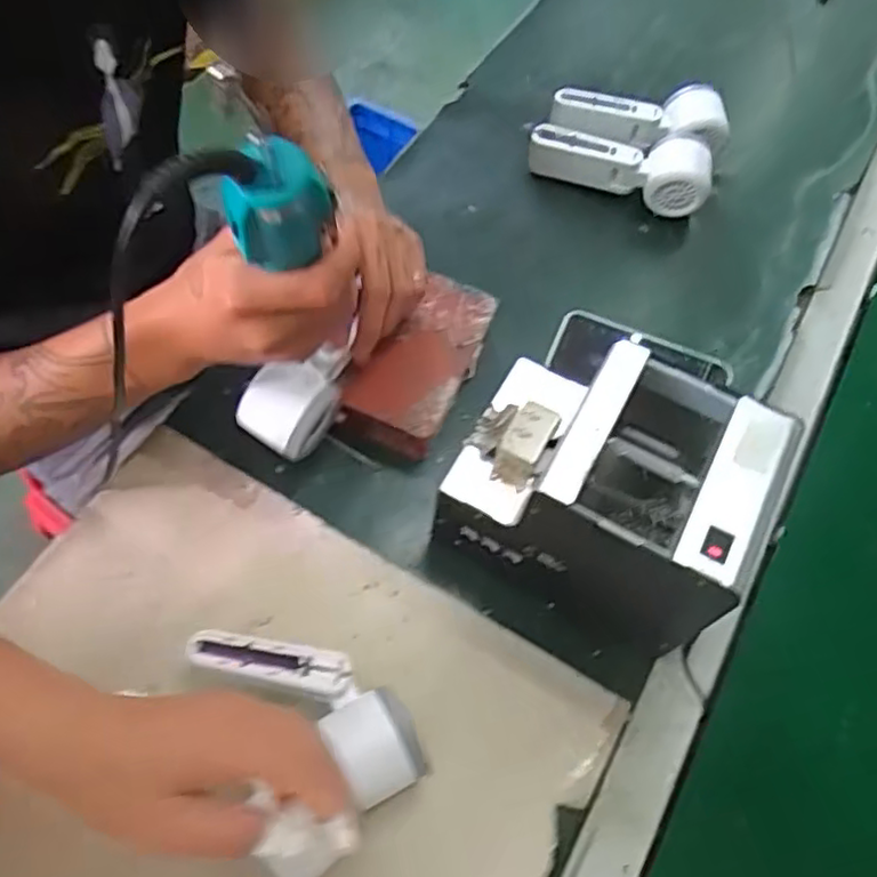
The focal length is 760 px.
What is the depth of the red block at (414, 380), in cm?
60.2
